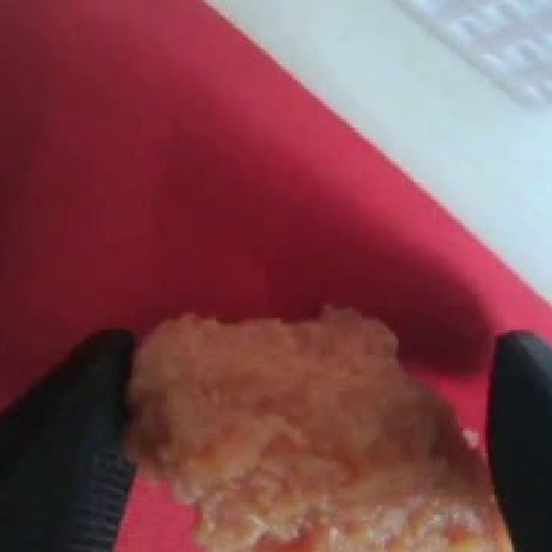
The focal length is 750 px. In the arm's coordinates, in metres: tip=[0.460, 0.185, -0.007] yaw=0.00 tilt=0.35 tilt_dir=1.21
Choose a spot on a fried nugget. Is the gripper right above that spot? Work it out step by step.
Fried nugget: pixel (298, 428)
Where the gripper would land: (320, 389)
Gap right in the picture ≈ -0.005 m
Gap up in the picture ≈ -0.001 m
Picture right, in the arm's axes = (cos(yaw), sin(yaw)) = (cos(0.00), sin(0.00)) = (1.000, 0.000)
Picture up, in the arm's axes = (-sin(yaw), cos(yaw)) = (0.000, 1.000)
Move = gap right * picture right + gap up * picture up = -0.005 * (1.000, 0.000) + (-0.001) * (0.000, 1.000) = (-0.005, -0.001) m
Target = tip + move = (0.460, 0.185) + (-0.005, -0.001) = (0.455, 0.184) m
Length of the move = sqrt((-0.005)^2 + (-0.001)^2) = 0.005 m
Lined up (within 0.02 m)? 0.005 < 0.02, so yes
